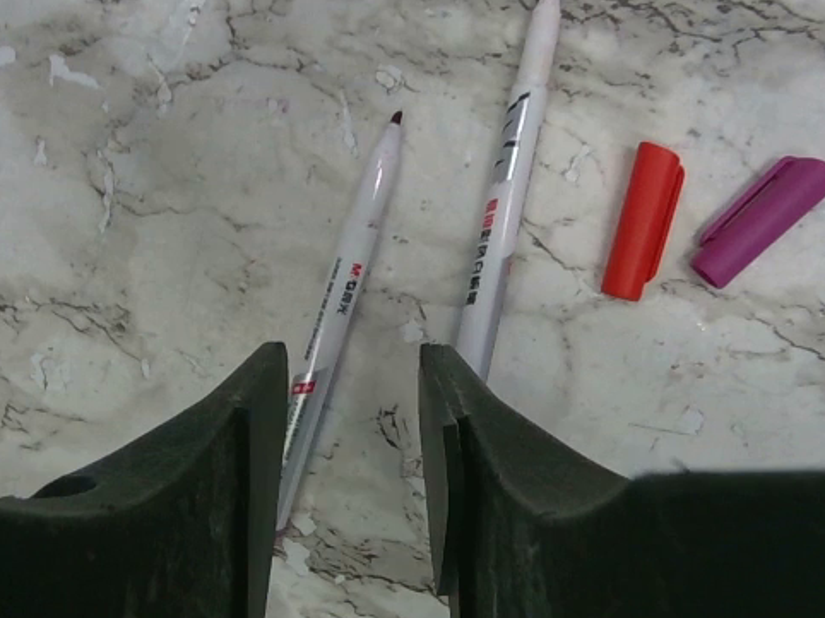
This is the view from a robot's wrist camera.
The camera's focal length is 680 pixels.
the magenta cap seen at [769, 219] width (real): 0.016 m
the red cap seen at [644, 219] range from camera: 0.178 m
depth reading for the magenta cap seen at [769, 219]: 0.174 m
